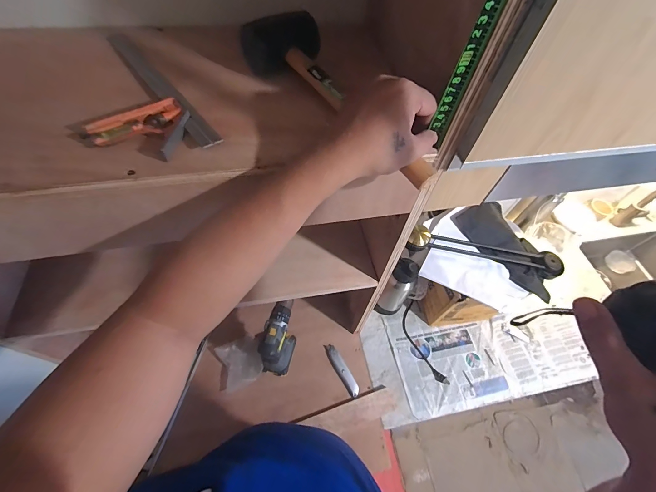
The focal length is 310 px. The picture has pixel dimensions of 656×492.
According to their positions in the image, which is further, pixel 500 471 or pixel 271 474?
pixel 500 471

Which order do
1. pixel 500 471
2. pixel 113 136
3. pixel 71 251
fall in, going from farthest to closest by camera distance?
pixel 500 471 → pixel 71 251 → pixel 113 136

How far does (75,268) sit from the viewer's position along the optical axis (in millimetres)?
602

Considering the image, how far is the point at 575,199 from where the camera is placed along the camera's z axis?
1.234 m

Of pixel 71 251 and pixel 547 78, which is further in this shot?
pixel 71 251

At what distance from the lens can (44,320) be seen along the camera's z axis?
0.579 metres

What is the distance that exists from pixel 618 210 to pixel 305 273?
1.445 m

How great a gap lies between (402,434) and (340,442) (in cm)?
136.0

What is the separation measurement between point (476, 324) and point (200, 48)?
3.391 feet

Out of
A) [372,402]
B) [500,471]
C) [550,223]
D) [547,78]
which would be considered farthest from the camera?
[500,471]

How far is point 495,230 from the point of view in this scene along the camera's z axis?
848 millimetres

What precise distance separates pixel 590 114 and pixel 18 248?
65.8 centimetres

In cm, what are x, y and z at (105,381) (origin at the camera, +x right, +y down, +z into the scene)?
(-17.6, 10.8, 24.3)

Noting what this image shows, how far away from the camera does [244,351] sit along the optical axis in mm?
874

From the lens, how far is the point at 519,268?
32.62 inches

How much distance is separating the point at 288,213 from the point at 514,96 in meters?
0.239

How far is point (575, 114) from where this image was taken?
32.6 centimetres

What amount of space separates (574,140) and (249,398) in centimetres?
86.8

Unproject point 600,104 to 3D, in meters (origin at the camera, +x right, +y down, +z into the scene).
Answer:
(0.285, -0.148, 0.319)

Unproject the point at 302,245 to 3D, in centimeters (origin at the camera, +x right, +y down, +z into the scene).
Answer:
(-5.6, -0.1, 66.4)

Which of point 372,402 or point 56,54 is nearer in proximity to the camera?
point 56,54

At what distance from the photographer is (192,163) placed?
0.321m

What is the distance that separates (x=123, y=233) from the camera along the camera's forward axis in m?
0.371
